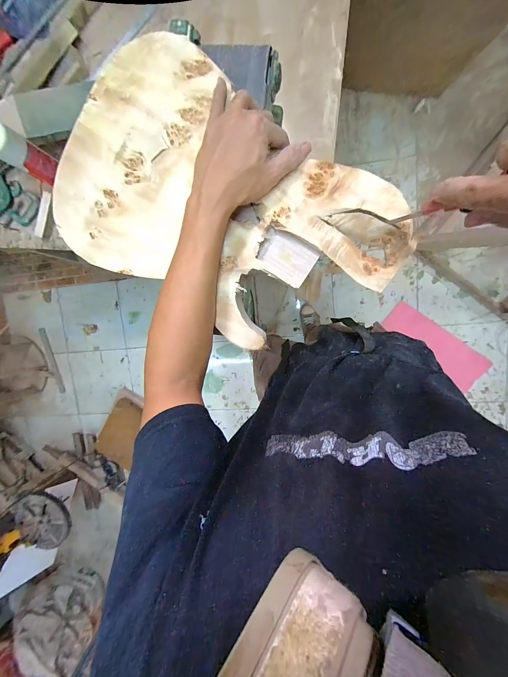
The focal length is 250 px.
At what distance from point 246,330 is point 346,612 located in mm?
289

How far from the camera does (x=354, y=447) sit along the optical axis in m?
0.232

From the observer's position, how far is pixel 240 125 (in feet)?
0.880

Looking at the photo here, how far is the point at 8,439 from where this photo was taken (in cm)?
144.4

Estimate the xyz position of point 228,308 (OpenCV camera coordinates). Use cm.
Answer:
(-3.5, -4.1, 34.4)

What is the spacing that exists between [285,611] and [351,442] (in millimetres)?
187

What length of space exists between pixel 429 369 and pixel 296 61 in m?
0.718

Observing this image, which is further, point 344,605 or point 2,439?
point 2,439

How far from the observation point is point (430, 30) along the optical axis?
733 mm

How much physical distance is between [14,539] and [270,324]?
6.074 ft

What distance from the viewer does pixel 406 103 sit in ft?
3.603

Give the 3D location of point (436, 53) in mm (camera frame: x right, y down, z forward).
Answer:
(559, -874, 772)

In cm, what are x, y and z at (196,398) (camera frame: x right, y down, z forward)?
(-7.1, 7.5, 31.2)

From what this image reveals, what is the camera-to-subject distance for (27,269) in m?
1.517

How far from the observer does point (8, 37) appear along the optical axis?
619 mm

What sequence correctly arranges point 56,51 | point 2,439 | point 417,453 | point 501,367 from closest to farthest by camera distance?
1. point 417,453
2. point 56,51
3. point 501,367
4. point 2,439

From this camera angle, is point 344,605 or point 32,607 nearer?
point 344,605

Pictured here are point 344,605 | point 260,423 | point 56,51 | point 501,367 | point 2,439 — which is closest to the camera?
point 344,605

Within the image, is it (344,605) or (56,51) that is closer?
(344,605)

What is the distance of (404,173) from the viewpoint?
46.20 inches

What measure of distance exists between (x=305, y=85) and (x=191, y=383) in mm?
707

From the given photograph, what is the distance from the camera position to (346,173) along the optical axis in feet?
1.008

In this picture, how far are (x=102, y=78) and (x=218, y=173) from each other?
0.779 ft
